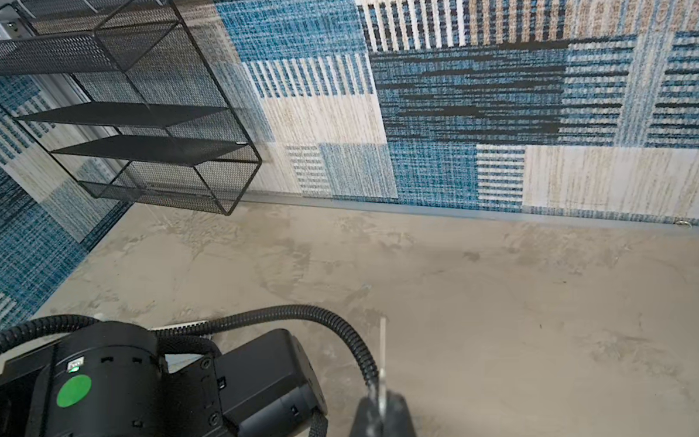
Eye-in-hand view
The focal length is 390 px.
Between the surface at (x=305, y=180) and the surface at (x=444, y=238), the one that comes first in depth is the surface at (x=444, y=238).
The camera sees the surface at (x=308, y=78) at a depth of 60 cm.
The surface at (x=280, y=165) sits 76 cm from the camera.
